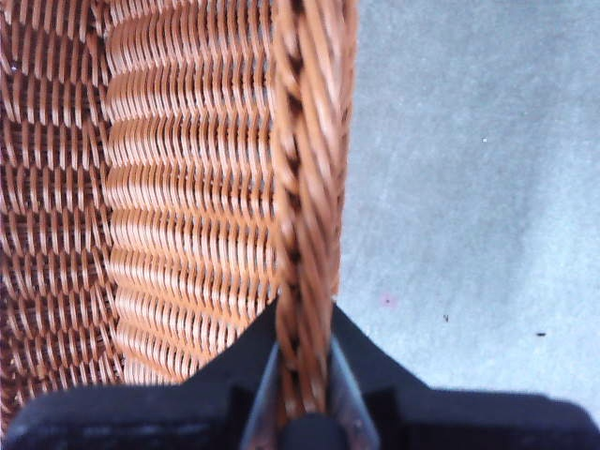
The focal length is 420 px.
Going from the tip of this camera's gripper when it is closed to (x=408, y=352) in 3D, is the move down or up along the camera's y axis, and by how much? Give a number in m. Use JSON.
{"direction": "down", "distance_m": 0.060}

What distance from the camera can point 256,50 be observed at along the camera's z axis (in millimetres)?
183

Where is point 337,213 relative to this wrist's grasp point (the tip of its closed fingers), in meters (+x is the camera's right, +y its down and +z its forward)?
(0.007, -0.028, -0.034)

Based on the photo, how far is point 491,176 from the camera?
10.25 inches

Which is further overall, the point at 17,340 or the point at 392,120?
the point at 392,120

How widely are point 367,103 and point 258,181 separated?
5.05 inches

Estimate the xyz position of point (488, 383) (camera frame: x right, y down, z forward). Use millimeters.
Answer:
(114, 101, 268)

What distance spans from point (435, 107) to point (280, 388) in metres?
0.23

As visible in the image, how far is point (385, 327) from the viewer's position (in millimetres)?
287

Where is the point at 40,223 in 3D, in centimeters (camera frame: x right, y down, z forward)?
(-14.9, 0.0, 23.7)

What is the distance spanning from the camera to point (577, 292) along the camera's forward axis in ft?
0.82

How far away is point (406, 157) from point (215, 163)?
132 mm

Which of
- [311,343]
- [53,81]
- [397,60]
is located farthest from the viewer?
[397,60]

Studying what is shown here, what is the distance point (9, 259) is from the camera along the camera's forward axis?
0.23 metres

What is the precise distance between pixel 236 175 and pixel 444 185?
142 millimetres

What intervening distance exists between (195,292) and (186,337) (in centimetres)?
2.5

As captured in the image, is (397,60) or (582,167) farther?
(397,60)

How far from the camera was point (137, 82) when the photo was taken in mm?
233

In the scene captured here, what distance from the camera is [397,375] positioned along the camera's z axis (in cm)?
8.5

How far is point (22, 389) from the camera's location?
229 mm

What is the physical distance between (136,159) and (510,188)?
220 millimetres

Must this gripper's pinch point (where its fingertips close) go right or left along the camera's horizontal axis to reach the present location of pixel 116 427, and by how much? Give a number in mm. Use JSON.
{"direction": "left", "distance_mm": 23}

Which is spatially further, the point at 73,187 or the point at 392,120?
the point at 392,120

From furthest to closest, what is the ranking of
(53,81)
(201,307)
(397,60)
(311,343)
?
(397,60)
(53,81)
(201,307)
(311,343)

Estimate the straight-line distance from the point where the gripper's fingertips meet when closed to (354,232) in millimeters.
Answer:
159

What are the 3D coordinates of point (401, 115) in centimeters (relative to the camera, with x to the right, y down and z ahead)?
(6.1, -7.0, 27.5)

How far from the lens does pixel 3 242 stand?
226 mm
